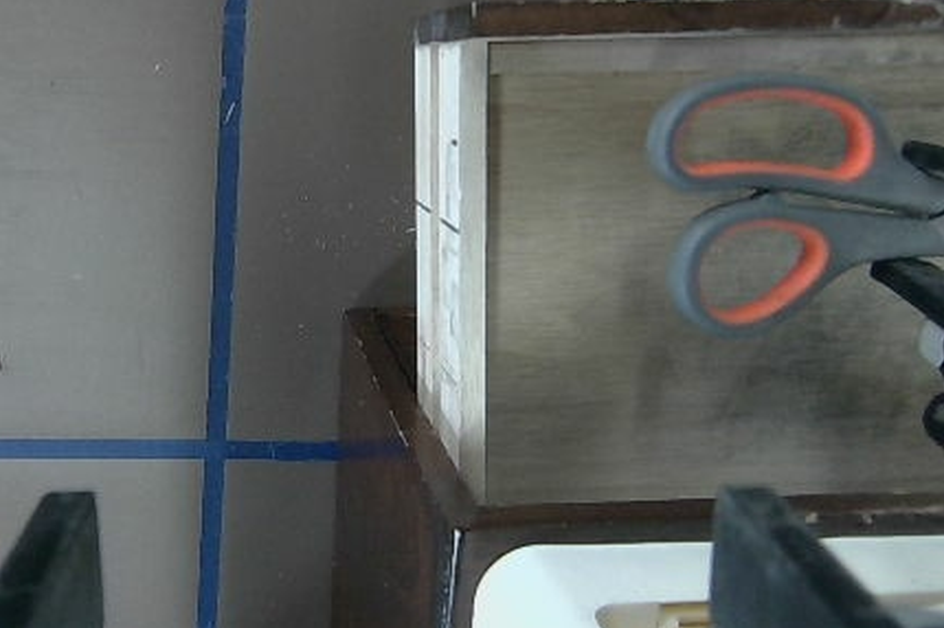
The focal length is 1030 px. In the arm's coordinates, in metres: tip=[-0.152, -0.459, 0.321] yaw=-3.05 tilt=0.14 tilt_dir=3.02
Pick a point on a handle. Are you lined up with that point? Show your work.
Handle: at (872, 174)
Going straight down, the gripper lands at: (273, 173)
Error right in the picture ≈ 0.179 m
Error up in the picture ≈ 0.019 m
Picture right, in the arm's axes = (cos(yaw), sin(yaw)) = (cos(-3.05), sin(-3.05)) = (-0.996, -0.091)
Picture up, in the arm's axes = (-sin(yaw), cos(yaw)) = (0.091, -0.996)
Move = error right * picture right + error up * picture up = 0.179 * (-0.996, -0.091) + 0.019 * (0.091, -0.996) = (-0.177, -0.035) m
Goal = tip + move = (-0.152, -0.459) + (-0.177, -0.035) = (-0.329, -0.494) m
Length of the move = sqrt((-0.177)^2 + (-0.035)^2) = 0.180 m
Lined up (within 0.02 m)? 0.180 >= 0.02, so no
